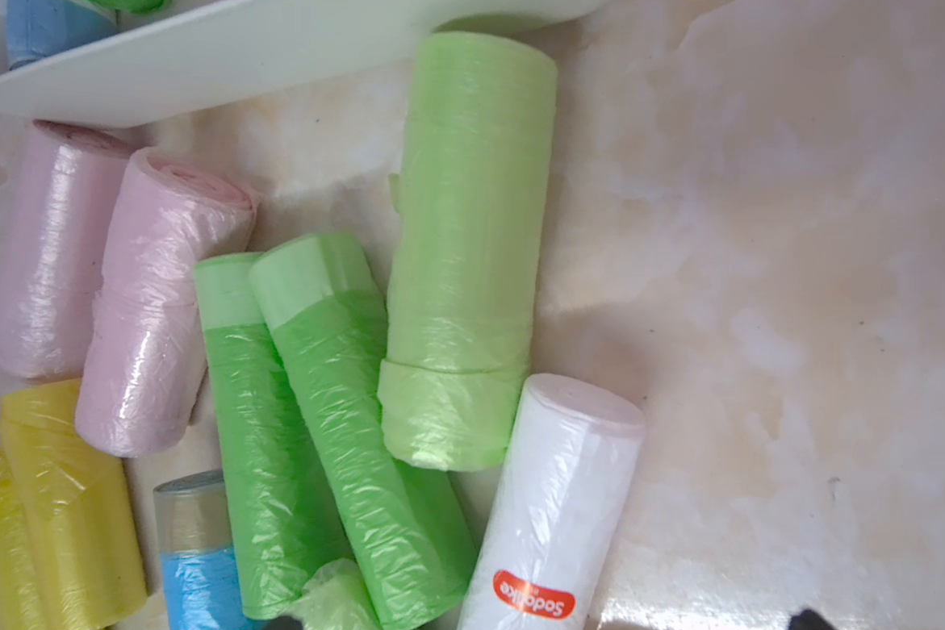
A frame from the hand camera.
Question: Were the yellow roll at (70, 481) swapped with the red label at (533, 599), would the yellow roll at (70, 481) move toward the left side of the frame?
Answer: no

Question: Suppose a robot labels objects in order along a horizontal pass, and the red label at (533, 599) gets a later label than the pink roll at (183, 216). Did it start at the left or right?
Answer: left

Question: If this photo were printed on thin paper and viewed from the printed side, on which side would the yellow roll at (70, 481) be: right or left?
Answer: left

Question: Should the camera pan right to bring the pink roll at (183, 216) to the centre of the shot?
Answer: no

